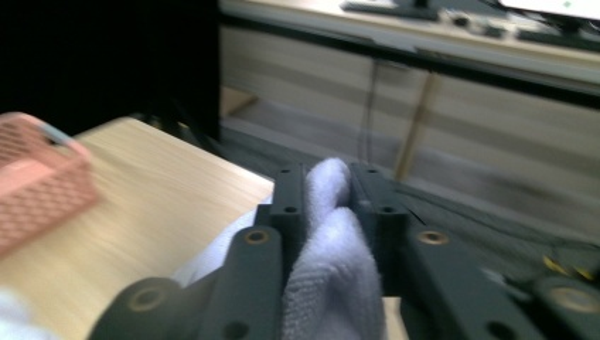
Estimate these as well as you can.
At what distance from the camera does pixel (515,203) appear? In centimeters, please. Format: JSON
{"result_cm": 151.9}
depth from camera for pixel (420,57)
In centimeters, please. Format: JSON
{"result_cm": 89.5}
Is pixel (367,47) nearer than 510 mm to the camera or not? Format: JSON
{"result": false}
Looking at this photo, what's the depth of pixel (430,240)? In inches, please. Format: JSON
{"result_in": 2.7}
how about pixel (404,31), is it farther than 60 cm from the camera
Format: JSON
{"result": true}
